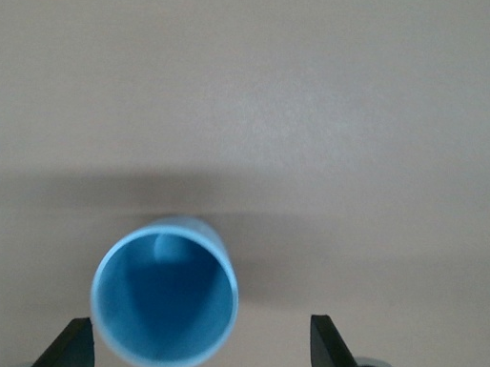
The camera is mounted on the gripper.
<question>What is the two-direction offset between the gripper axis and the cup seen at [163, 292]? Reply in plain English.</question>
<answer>Aligning the claw with the cup seen at [163, 292] in the gripper's own frame takes 1.4 in left and 1.3 in down.</answer>
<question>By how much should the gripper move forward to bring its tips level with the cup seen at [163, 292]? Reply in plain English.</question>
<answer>Only counting the approach direction, the cup seen at [163, 292] is forward of the fingertip plane by 4.5 in.</answer>
